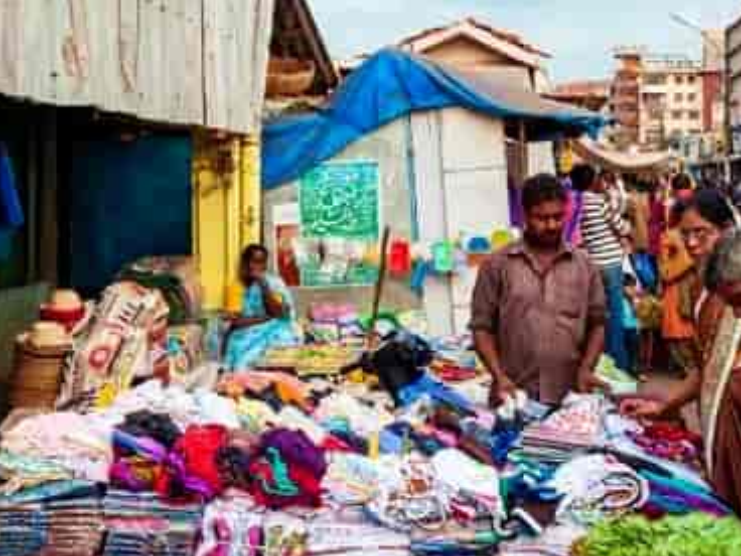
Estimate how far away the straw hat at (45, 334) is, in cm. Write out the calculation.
Endpoints: (21, 336), (72, 338)
Actual size ≈ 26.0 cm
Apparent size = √((72 − 21)² + (338 − 336)²) = 51 px
Focal length ≈ 1450 px
Depth = focal length × actual size / apparent size = 1450 × 26.0 / 51 = 739.2 cm
